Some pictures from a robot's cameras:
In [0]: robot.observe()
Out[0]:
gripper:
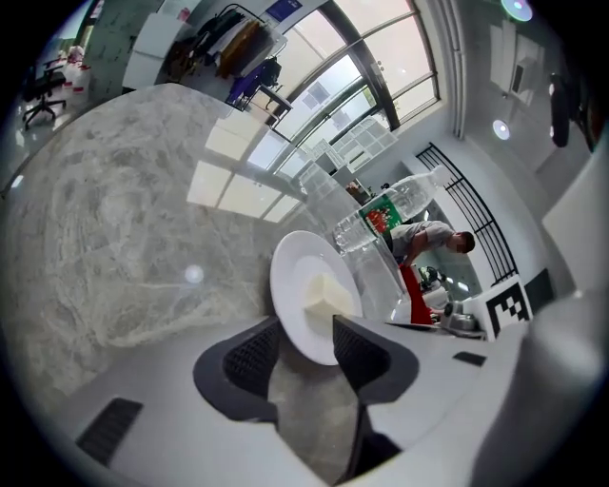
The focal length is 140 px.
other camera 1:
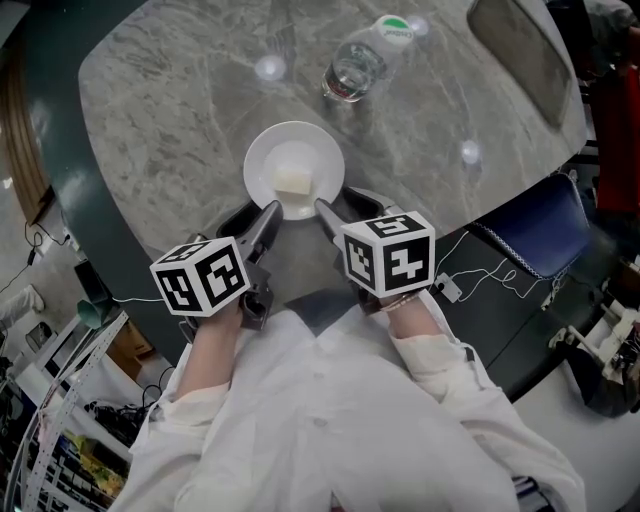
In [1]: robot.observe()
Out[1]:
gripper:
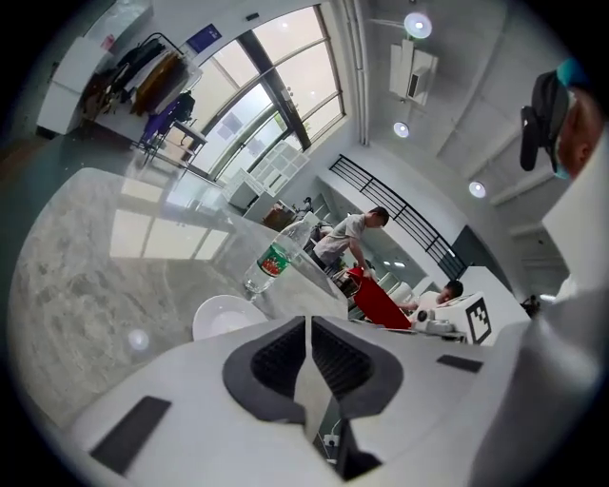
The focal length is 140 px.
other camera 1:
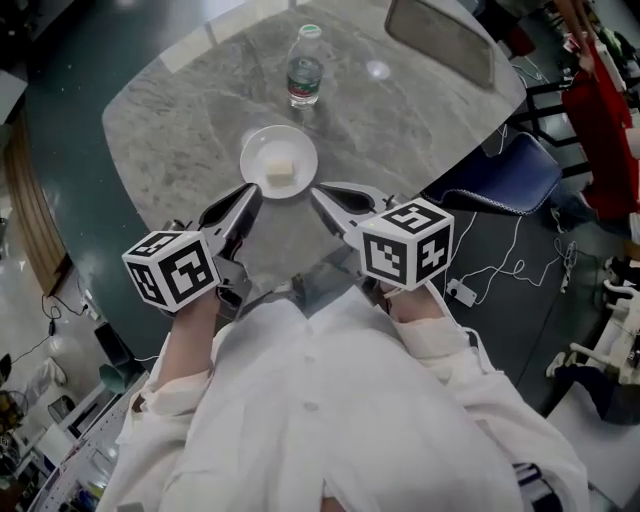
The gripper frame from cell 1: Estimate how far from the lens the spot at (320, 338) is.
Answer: approximately 3.6 in
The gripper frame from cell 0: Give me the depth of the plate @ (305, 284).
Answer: approximately 6.0 in
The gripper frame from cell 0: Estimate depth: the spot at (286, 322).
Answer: approximately 4.2 in
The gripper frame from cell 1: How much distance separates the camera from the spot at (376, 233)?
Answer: approximately 177.9 in
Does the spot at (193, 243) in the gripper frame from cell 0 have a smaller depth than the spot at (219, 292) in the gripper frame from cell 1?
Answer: yes
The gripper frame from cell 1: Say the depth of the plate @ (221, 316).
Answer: approximately 8.4 in
